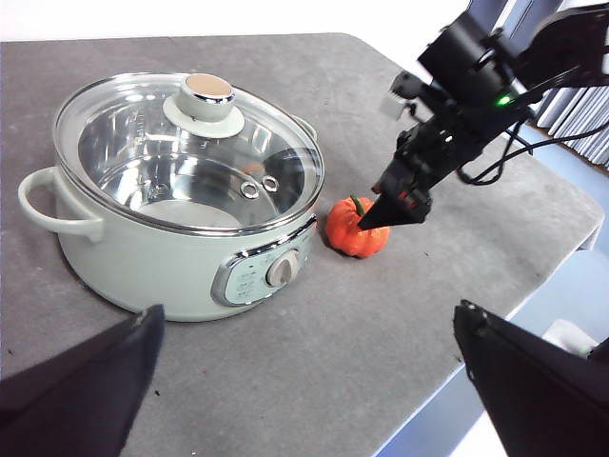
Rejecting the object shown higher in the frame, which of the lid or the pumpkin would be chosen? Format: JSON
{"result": "the pumpkin"}
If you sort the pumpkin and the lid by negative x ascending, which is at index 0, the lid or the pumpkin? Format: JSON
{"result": "the pumpkin"}
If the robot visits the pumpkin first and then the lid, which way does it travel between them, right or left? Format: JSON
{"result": "left"}
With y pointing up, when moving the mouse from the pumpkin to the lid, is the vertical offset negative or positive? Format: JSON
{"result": "positive"}
